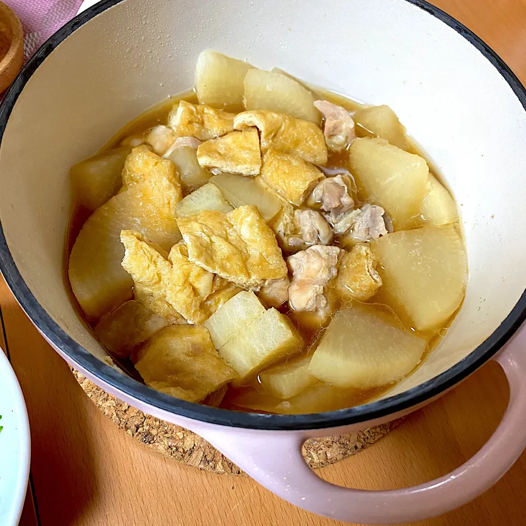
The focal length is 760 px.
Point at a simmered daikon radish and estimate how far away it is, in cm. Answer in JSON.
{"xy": [297, 402], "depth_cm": 37.3}
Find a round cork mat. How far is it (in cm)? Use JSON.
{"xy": [202, 450], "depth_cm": 37.0}
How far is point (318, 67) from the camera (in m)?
0.478
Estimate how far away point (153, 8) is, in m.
0.432
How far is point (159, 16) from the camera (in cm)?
43.9
